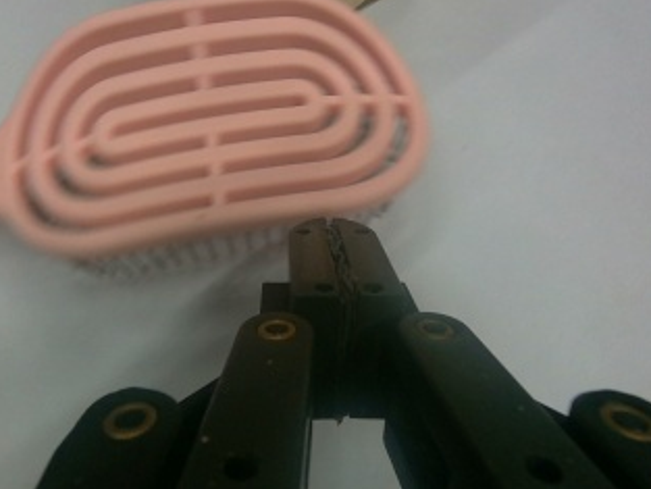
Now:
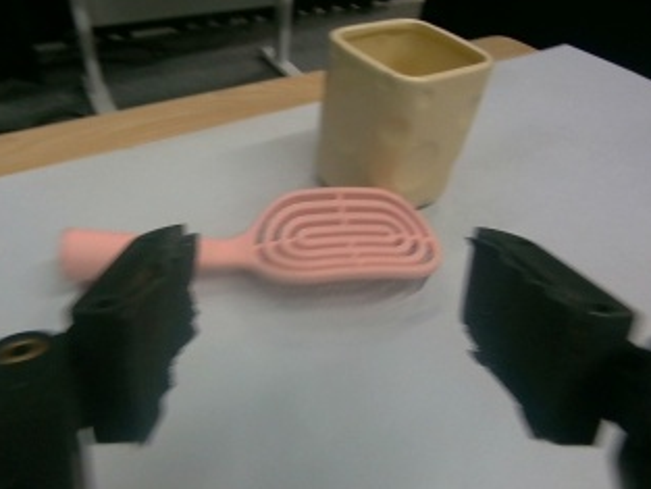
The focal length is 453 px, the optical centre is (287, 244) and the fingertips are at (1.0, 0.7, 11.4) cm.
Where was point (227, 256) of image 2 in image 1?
out of view
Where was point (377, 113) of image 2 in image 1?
out of view
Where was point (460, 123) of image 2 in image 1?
out of view
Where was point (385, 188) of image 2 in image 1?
out of view
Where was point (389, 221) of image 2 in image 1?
[311, 66]
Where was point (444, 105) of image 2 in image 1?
out of view
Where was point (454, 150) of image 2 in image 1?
out of view
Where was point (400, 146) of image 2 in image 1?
out of view
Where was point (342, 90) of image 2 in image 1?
out of view
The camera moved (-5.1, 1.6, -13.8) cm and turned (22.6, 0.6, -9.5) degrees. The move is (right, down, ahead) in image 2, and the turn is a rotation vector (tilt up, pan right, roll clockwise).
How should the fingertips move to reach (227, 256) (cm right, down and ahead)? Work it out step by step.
Same point in image 1: out of view, so can't triangulate
Estimated depth ≈ 26.4 cm
Right of the camera = (x - centre x) × depth / focal length = (227 - 287) × 26.4 / 453 = -3.5 cm
Down from the camera = (y - centre y) × depth / focal length = (256 - 244) × 26.4 / 453 = 0.7 cm
From the fingertips = (right, down, depth) - fingertips = (-3.5, 0.7, 26.4) - (1.0, 0.7, 11.4) = (-4.5, 0.0, 15.0) cm
Is that point where the fingertips would close? no
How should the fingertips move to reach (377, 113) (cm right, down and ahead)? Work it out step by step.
Same point in image 1: out of view, so can't triangulate
Estimated depth ≈ 26.8 cm
Right of the camera = (x - centre x) × depth / focal length = (377 - 287) × 26.8 / 453 = 5.3 cm
Down from the camera = (y - centre y) × depth / focal length = (113 - 244) × 26.8 / 453 = -7.8 cm
From the fingertips = (right, down, depth) - fingertips = (5.3, -7.8, 26.8) - (1.0, 0.7, 11.4) = (4.3, -8.5, 15.4) cm
Is that point where the fingertips would close? no
